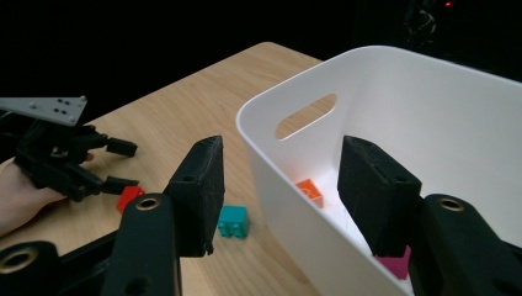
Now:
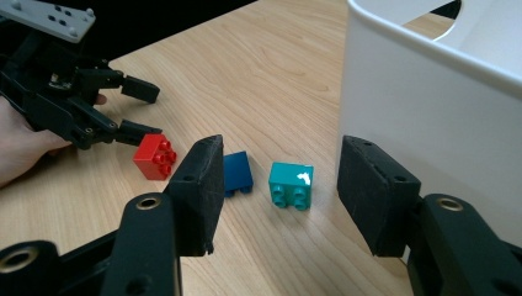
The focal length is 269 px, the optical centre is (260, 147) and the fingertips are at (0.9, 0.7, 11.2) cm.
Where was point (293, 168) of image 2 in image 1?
[232, 209]
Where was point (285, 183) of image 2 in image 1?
[226, 220]
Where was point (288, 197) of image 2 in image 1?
[230, 230]
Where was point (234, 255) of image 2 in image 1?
[191, 275]
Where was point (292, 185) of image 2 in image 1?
[231, 222]
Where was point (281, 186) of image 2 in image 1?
[223, 223]
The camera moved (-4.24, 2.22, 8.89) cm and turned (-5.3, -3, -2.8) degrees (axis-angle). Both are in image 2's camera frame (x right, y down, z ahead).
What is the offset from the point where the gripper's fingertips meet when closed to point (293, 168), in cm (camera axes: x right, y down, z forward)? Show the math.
In image 1: (232, 209)
Lens distortion: small
Corrected for the turn = (232, 209) rotated by (5.3, 3, 2.8) degrees = (244, 182)
Shift in x = 244 - 293 = -49 px
Pixels from centre = 244 - 260 = -16 px
Depth = (focal length · move right - pixels from centre · move ahead) / shift = (269 · (-4.24) - (-16) · 8.89) / (-49) = (-1140.56 - (-142.24)) / (-49) = -998.32 / (-49) = 20.4 cm
Right of the camera = (x - centre x) · depth / focal length = (293 - 260) · 20.4 / 269 = 2.5 cm
Down from the camera = (y - centre y) · depth / focal length = (168 - 147) · 20.4 / 269 = 1.6 cm
Offset = (right, down, depth) - fingertips = (2.5, 1.6, 20.4) - (0.9, 0.7, 11.2) = (1.6, 0.9, 9.2) cm
Would closing now pinch that exact spot? no
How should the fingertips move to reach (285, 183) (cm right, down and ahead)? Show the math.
In image 1: (226, 220)
Lens distortion: small
Corrected for the turn = (226, 220) rotated by (5.3, 3, 2.8) degrees = (238, 192)
Shift in x = 238 - 285 = -47 px
Pixels from centre = 238 - 260 = -22 px
Depth = (focal length · move right - pixels from centre · move ahead) / shift = (269 · (-4.24) - (-22) · 8.89) / (-47) = (-1140.56 - (-195.58)) / (-47) = -944.98 / (-47) = 20.1 cm
Right of the camera = (x - centre x) · depth / focal length = (285 - 260) · 20.1 / 269 = 1.9 cm
Down from the camera = (y - centre y) · depth / focal length = (183 - 147) · 20.1 / 269 = 2.7 cm
Offset = (right, down, depth) - fingertips = (1.9, 2.7, 20.1) - (0.9, 0.7, 11.2) = (1.0, 2.0, 8.9) cm
Would closing now pinch that exact spot? no
